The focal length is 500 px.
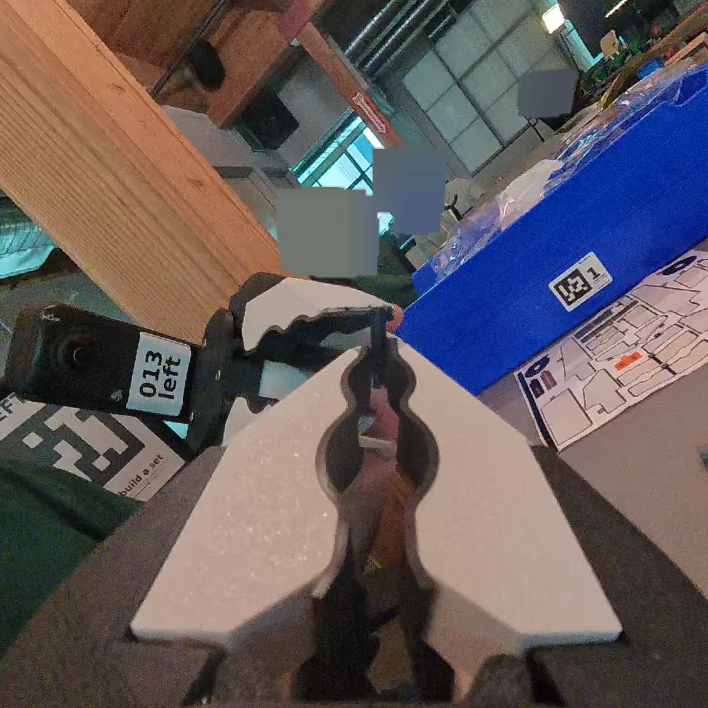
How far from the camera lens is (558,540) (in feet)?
0.237

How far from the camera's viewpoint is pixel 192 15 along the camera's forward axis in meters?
4.471

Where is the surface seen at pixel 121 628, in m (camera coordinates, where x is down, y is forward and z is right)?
(0.035, 0.062, -0.029)

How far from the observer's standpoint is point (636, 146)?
0.356 meters

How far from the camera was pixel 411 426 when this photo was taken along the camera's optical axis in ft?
0.334

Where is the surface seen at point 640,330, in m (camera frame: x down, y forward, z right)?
(-0.014, 0.335, 0.196)

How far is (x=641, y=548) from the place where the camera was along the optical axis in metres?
0.070

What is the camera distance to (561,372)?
370 millimetres

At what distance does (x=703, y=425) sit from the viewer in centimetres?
22.4

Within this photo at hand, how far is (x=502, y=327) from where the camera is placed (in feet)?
1.384

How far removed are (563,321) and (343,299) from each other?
0.991 ft

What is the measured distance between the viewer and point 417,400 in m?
0.107

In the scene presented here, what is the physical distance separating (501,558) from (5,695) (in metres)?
0.063

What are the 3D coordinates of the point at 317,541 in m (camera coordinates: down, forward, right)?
(0.029, 0.074, -0.005)
